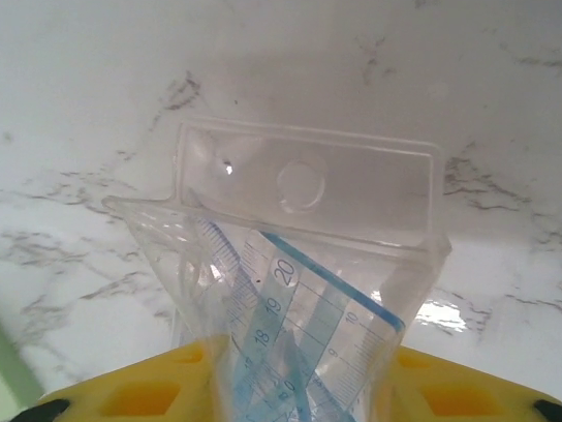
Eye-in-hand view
Input: how far away is the point at <464, 328> from the camera in this shot
Roughly is fine. Use a full sentence.
Output: The distance from the camera to the point at <464, 328> is 13 cm.
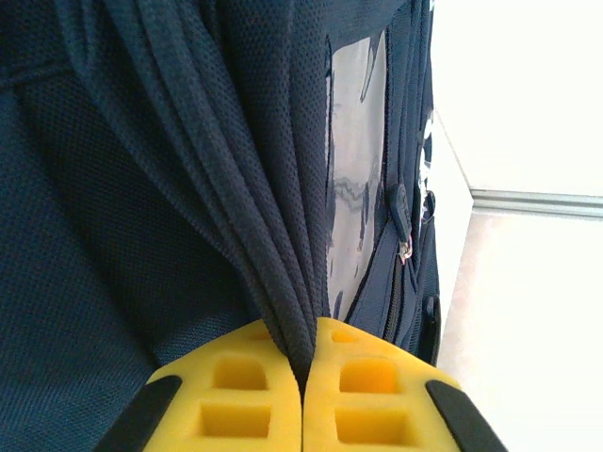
Input: how far away is the point at <107, 214> from the camera in this shot
Roughly is fine. Use a full sentence.
Output: The distance from the camera to the point at <107, 214> is 8 cm.
